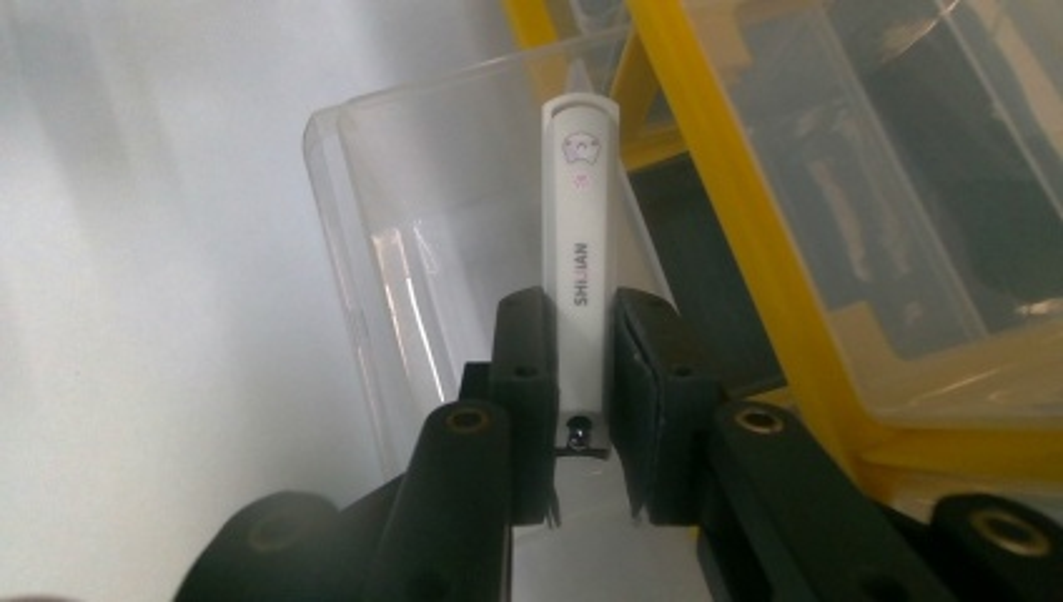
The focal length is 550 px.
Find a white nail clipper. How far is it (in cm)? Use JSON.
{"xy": [580, 116], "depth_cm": 8.9}
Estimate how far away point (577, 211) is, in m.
0.087
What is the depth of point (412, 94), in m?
0.148
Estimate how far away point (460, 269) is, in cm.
24.1
